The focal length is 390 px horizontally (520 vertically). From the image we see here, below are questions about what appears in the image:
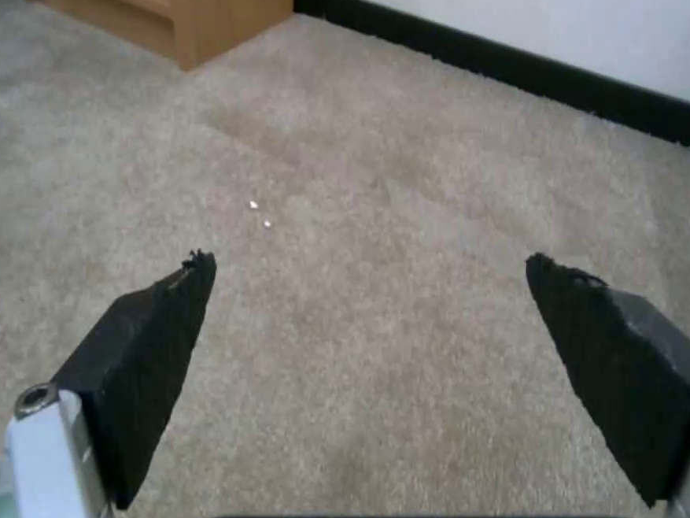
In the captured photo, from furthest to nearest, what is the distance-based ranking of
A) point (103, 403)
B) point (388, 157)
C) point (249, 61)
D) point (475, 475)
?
point (249, 61)
point (388, 157)
point (475, 475)
point (103, 403)

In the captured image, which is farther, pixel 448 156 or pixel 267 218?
pixel 448 156

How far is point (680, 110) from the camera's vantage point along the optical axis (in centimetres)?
59.7

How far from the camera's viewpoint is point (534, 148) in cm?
55.3

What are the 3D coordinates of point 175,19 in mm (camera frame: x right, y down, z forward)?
(-252, -268, 571)

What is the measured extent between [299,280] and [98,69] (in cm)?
44.3

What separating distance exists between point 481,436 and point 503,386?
4.4 centimetres

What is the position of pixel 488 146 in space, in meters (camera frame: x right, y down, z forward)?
(0.201, -0.118, 0.542)

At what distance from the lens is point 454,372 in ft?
1.01

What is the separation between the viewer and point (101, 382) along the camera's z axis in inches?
2.77

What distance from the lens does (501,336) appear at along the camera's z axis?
33.7cm

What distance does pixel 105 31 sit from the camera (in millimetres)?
652

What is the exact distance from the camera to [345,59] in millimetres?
683

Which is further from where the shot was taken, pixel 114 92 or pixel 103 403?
pixel 114 92

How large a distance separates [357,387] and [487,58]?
0.58 meters

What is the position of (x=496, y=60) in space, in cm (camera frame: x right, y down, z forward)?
(26.8, -26.3, 68.3)

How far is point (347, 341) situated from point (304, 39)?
1.793ft

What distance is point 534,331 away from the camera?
13.51 inches

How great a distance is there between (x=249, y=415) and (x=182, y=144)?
0.991 feet

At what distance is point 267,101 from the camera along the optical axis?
55.6 centimetres

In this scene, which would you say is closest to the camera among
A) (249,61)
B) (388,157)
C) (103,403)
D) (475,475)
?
(103,403)

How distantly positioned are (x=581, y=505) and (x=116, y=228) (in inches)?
16.65
